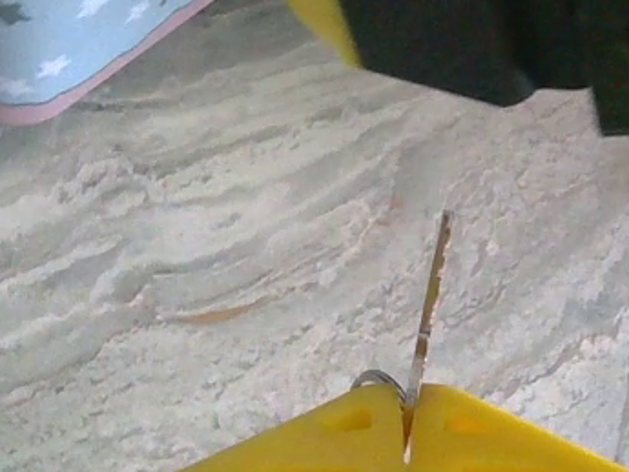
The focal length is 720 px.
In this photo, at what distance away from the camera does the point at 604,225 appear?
0.836 feet

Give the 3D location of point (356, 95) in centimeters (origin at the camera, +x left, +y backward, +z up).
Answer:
(-1.3, -21.3, 4.2)

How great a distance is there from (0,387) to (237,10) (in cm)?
11.1

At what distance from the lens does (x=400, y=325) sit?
206 mm

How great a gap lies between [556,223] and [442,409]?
0.177 metres

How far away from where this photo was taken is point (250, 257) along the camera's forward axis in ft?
0.618

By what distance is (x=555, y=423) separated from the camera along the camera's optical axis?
8.88 inches

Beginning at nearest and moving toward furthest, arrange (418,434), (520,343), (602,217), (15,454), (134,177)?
(418,434)
(15,454)
(134,177)
(520,343)
(602,217)

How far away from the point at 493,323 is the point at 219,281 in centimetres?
8.9

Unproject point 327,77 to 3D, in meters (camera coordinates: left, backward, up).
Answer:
(-0.004, -0.210, 0.047)

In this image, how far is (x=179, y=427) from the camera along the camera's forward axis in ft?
0.568

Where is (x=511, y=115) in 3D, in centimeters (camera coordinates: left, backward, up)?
(-6.9, -24.3, 4.2)

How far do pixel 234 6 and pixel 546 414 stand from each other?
156mm

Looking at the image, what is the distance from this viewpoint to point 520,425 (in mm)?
79

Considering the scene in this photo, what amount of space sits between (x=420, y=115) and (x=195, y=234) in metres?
0.084

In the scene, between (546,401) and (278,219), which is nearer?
(278,219)

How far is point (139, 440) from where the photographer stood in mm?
168

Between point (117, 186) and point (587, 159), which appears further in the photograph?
point (587, 159)

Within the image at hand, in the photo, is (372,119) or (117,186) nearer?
(117,186)

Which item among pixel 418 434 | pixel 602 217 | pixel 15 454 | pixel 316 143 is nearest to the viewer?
pixel 418 434

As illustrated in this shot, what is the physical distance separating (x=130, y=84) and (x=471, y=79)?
0.091m

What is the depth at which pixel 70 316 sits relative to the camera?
0.166 meters

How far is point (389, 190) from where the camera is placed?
0.213 m
